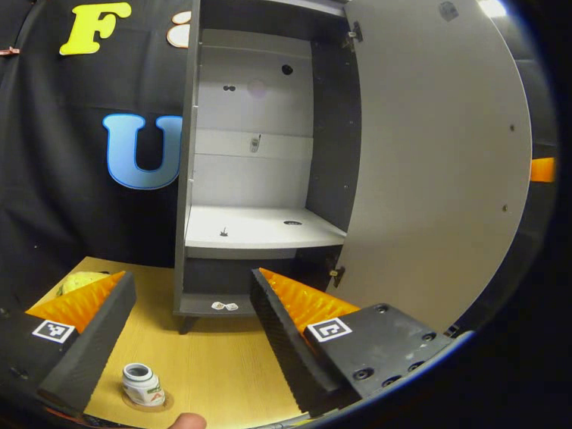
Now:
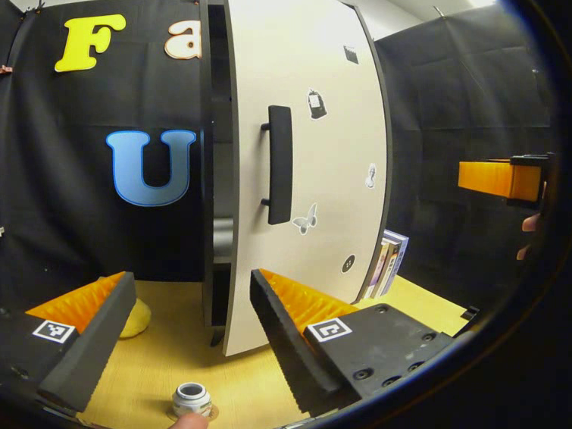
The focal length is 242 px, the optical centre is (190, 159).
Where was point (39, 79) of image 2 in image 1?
[45, 62]
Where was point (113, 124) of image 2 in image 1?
[111, 107]
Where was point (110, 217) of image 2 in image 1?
[101, 198]
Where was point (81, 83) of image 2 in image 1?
[83, 67]
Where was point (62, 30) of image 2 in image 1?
[69, 16]
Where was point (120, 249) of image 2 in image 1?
[108, 229]
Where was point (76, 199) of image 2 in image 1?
[70, 178]
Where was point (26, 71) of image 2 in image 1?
[33, 53]
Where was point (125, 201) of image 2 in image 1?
[117, 182]
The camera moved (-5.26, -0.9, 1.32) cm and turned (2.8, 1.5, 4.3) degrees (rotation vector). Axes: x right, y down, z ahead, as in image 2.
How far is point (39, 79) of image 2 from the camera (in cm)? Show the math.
Same point in image 1: (45, 62)
Lens distortion: too large to triangulate
Depth ≈ 80.4 cm
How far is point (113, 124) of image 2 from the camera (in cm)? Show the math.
Same point in image 1: (111, 107)
Lens distortion: too large to triangulate
Depth ≈ 83.4 cm
